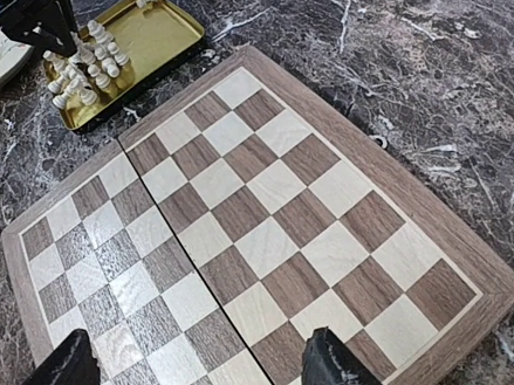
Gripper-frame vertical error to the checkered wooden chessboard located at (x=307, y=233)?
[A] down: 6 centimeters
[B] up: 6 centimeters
[A]
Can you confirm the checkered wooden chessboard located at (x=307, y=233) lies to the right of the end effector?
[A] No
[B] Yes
[B]
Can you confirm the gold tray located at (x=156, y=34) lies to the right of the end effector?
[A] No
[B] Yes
[A]
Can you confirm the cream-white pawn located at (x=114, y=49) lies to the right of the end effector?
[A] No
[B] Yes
[A]
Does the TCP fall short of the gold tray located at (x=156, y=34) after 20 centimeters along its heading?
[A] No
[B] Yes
[B]
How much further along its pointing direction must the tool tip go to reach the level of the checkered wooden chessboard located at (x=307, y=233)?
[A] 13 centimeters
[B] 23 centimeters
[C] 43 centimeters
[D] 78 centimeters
[A]
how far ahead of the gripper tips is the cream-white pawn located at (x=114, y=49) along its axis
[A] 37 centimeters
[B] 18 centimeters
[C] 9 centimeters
[A]
